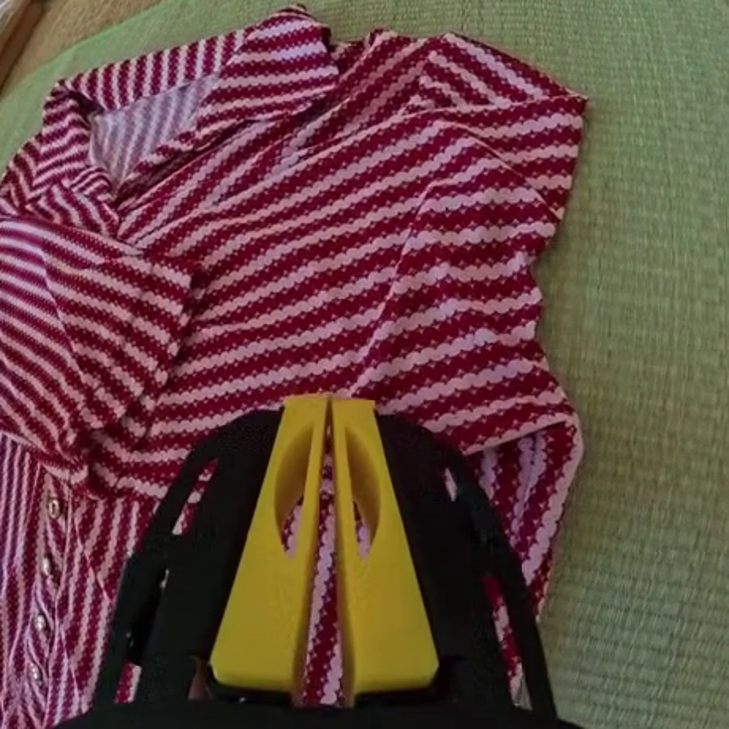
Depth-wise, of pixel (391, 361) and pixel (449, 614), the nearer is pixel (449, 614).
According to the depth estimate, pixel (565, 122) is 16.4 cm from the camera.
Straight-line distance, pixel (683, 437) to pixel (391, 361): 11.0 cm.
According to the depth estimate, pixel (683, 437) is 13.3 cm from the camera.
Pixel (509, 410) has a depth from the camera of 14.1 cm.
